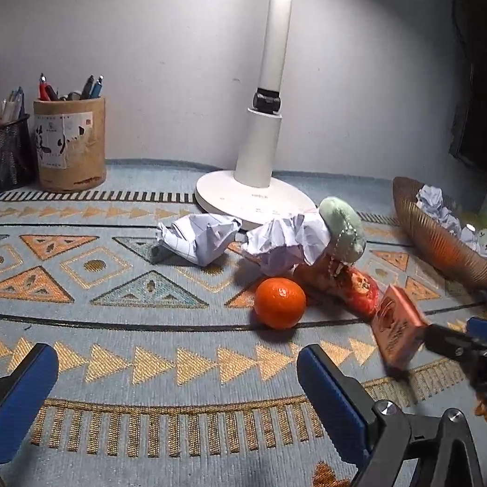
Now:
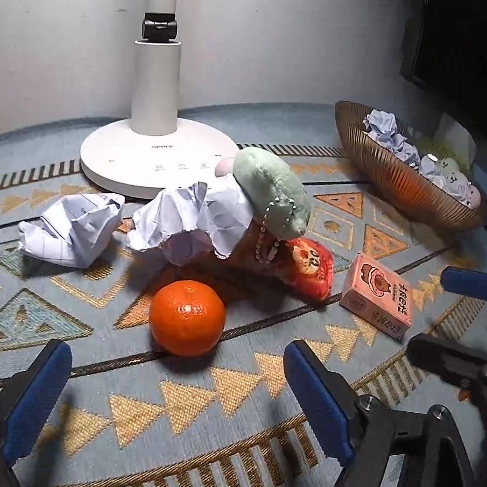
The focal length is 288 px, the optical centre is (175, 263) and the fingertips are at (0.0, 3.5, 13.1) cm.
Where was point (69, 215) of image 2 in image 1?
[195, 226]
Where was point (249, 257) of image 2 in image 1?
[321, 276]
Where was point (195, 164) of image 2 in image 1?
[285, 212]
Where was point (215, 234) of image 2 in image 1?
[306, 247]
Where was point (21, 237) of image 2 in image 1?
[159, 233]
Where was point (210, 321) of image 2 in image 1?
[297, 305]
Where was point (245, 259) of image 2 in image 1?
[318, 277]
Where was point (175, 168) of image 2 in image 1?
[270, 213]
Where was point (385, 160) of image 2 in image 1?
[429, 226]
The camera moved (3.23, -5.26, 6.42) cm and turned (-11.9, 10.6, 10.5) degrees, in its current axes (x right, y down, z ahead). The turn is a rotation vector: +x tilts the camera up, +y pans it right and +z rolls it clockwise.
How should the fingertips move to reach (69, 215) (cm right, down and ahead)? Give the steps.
Same point in image 1: (195, 226)
Lens distortion: too large to triangulate
Depth ≈ 18.7 cm
Right of the camera ≈ -7.3 cm
Down from the camera ≈ -3.3 cm
Offset = (right, down, depth) − fingertips = (-7.3, -3.3, 18.7) − (0.0, 3.5, 13.1) = (-7.3, -6.8, 5.6) cm
Between the fingers? no
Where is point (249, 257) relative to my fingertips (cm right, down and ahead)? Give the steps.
Same point in image 1: (321, 276)
Lens distortion: significant, but it mostly cancels in the depth
Corrected for the turn = (321, 276) rotated by (11.9, -10.6, -10.5) degrees = (256, 196)
Parallax in y = 196 − 257 = -61 px
Pixels from centre = 196 − 263 = -67 px
Depth = (focal length × move down − pixels from centre × move ahead) / parallax = (288 × (-5.26) − (-67) × 6.42) / (-61) = (-1514.88 − (-430.14)) / (-61) = -1084.74 / (-61) = 17.8 cm
Right of the camera ≈ 4.7 cm
Down from the camera ≈ -0.4 cm
Offset = (right, down, depth) − fingertips = (4.7, -0.4, 17.8) − (0.0, 3.5, 13.1) = (4.7, -3.9, 4.7) cm
Between the fingers? no
